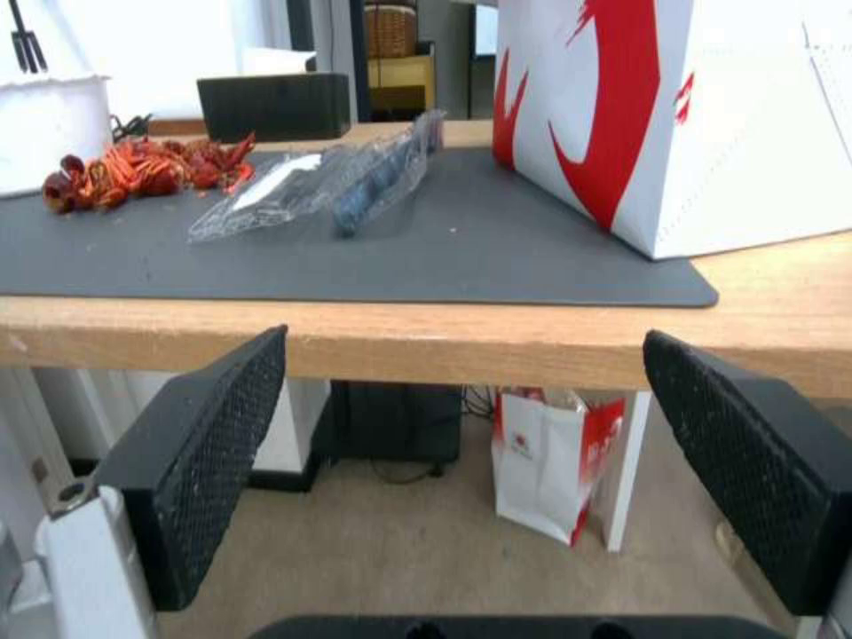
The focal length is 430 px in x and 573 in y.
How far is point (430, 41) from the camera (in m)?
2.515
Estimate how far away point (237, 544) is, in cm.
114.1
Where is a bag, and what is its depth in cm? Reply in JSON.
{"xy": [551, 445], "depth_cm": 101.6}
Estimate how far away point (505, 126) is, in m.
0.470
